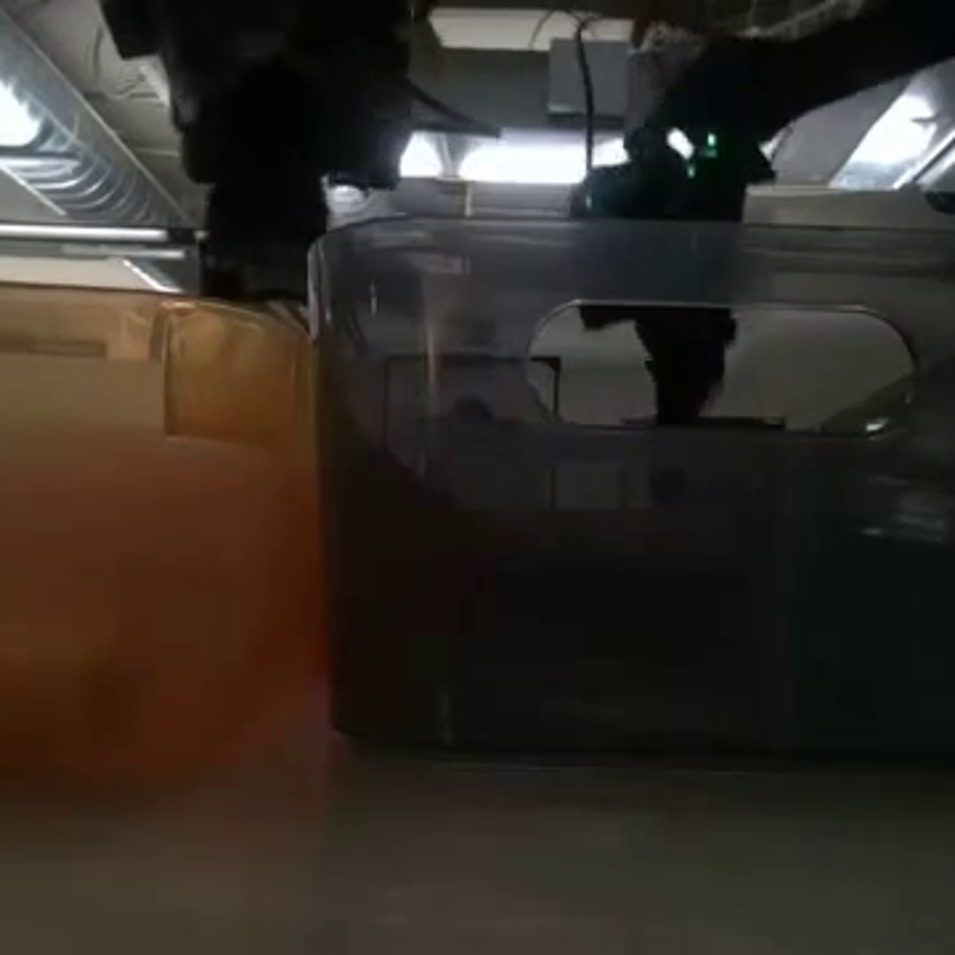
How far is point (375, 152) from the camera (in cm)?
45.4
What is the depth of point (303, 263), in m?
0.40
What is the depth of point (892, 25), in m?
0.55
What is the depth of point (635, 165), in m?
0.66
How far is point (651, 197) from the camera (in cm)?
64.1
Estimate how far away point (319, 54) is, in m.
0.47
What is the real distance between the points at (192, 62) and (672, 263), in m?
0.28
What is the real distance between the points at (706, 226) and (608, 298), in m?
0.08
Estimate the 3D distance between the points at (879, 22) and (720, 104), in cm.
10.8
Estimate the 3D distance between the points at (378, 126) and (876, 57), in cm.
33.3
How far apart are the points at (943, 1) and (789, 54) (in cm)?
9.6
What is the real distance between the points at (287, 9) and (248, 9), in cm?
1.7
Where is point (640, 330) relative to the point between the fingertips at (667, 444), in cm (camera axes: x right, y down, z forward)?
-2.3, -7.4, -3.6
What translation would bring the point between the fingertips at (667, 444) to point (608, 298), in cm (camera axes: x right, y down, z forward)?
-4.1, -10.3, 0.1
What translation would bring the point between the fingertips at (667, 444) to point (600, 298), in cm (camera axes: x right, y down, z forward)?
-4.6, -10.3, 0.2
